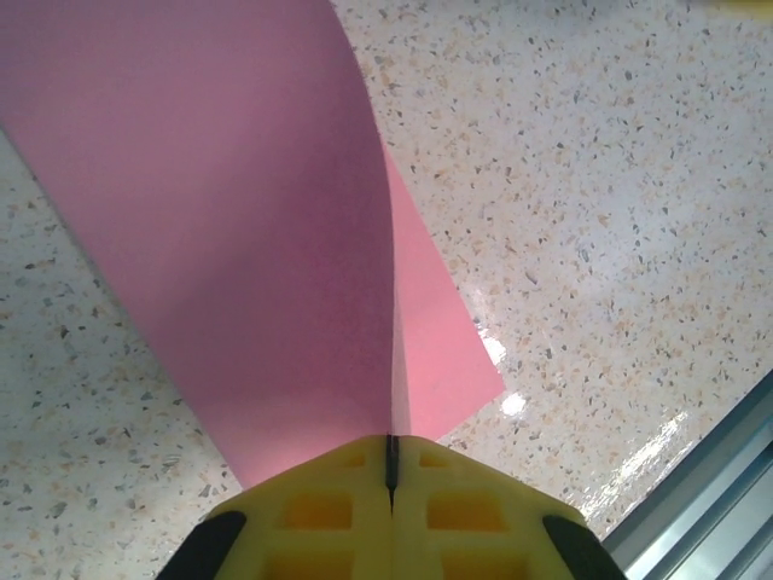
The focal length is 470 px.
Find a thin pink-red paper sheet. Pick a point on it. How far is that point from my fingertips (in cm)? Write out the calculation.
Where the fingertips would meet: at (392, 462), depth ≈ 9.3 cm
Thin pink-red paper sheet: at (197, 133), depth ≈ 13.8 cm
Ahead = object depth - fingertip depth = 13.8 - 9.3 = 4.5 cm
Right of the fingertips ≈ -5.7 cm
Down from the fingertips ≈ -8.0 cm
Distance = √(ahead² + right² + down²) = √(4.5² + (-5.7)² + (-8.0)²) = 10.8 cm
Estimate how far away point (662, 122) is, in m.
0.197
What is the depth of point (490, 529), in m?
0.069
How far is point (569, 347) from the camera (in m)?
0.183
